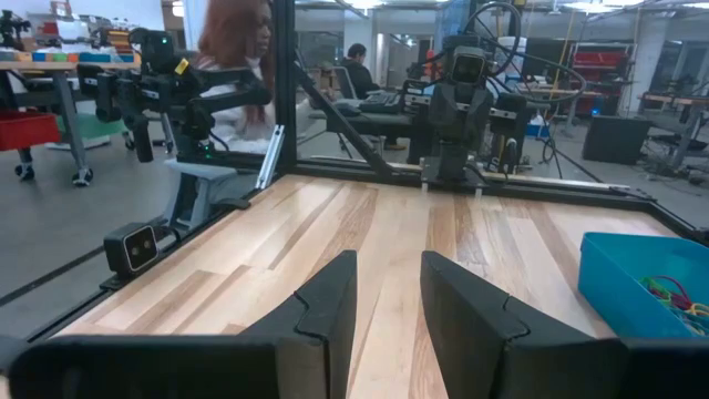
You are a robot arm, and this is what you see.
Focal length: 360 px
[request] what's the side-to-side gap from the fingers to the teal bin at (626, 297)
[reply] Looks like 24.7 cm right.
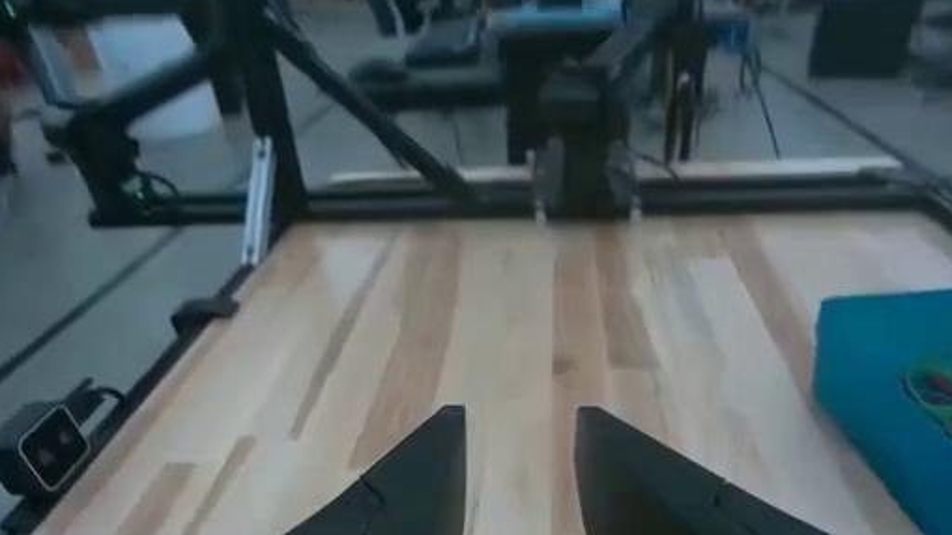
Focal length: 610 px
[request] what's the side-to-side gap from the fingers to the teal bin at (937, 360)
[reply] Looks like 32.2 cm right.
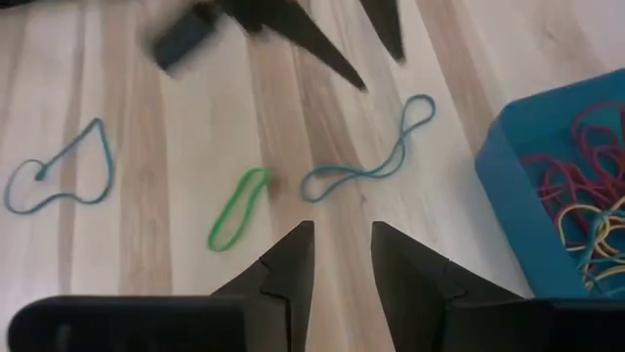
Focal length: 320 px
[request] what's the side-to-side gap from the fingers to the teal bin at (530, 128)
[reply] Looks like 15.4 cm right.
